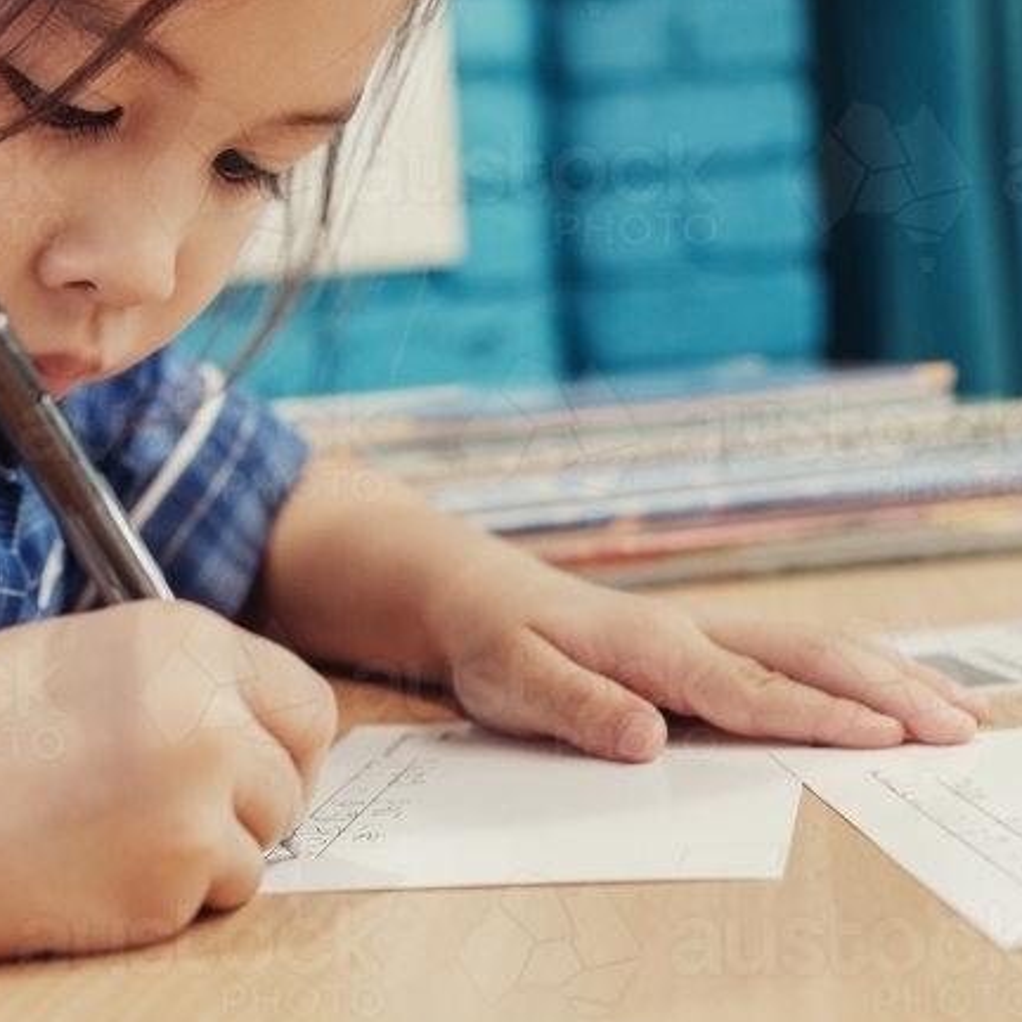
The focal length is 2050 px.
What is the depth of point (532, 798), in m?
0.531
